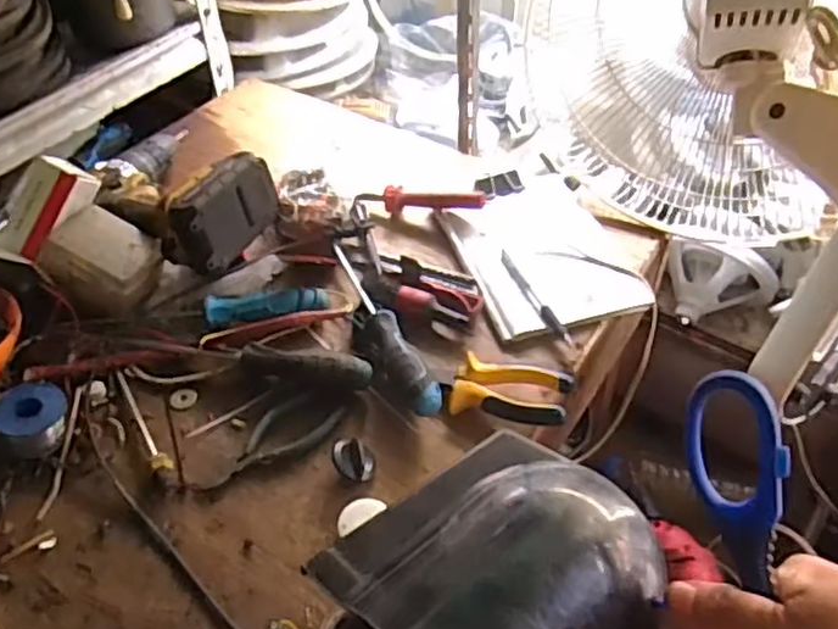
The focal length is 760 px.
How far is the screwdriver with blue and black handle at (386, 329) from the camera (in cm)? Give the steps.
Opposite edges: (332, 248), (439, 413)
Physical span across the view ~ 17.9 cm
Apparent span = sqrt((439 - 332)**2 + (413 - 248)**2) = 197 px
Distance from the camera = focal length * physical span / apparent span = 760 * 17.9 / 197 = 69.1 cm
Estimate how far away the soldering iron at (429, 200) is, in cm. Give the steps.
Opposite edges: (354, 197), (483, 207)
Physical span across the view ~ 13.7 cm
Apparent span = sqrt((483 - 354)**2 + (207 - 197)**2) = 129 px
Distance from the camera = focal length * physical span / apparent span = 760 * 13.7 / 129 = 80.7 cm
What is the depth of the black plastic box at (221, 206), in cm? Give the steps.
Opposite edges: (167, 256), (273, 179)
Physical span across the view ~ 12.6 cm
Apparent span = sqrt((273 - 167)**2 + (256 - 179)**2) = 131 px
Distance from the camera = focal length * physical span / apparent span = 760 * 12.6 / 131 = 73.1 cm
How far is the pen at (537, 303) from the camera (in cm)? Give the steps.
Opposite edges: (500, 253), (571, 346)
Physical span across the view ~ 10.9 cm
Apparent span = sqrt((571 - 500)**2 + (346 - 253)**2) = 117 px
Distance from the camera = focal length * physical span / apparent span = 760 * 10.9 / 117 = 70.8 cm
